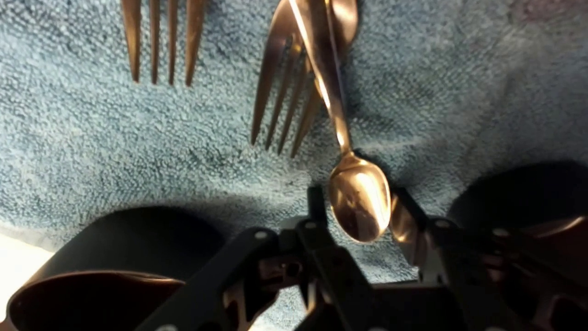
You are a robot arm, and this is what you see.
What's the range from the camera to the fork at [279, 38]? Report lengths in metres. A rough figure will do. Number only.
0.12
The fork at [279, 38] to the blue cloth at [206, 151], how far? Report lengths in metres. A rough figure will do. Number only.
0.06
nearer the camera? the blue cloth at [206, 151] or the point at [250, 77]
point at [250, 77]
What's the z-distance of the point at [327, 182] from the camera? Report lengths in metres. A rough figure will do. Number only.
0.16
Estimate the distance between the camera and the point at [198, 260]. Report lengths in metres. A rough figure will do. Number only.
0.15
Give the depth of the point at [324, 59] relative to the camera. Report lengths in metres. A rough figure will do. Number only.
0.12
Between the point at [250, 77] and the point at [324, 59], what's the distance? Report lengths in metres. A rough figure will do. Number only.
0.03
depth check: the point at [567, 52] vs the point at [399, 266], which is farther
point at [399, 266]
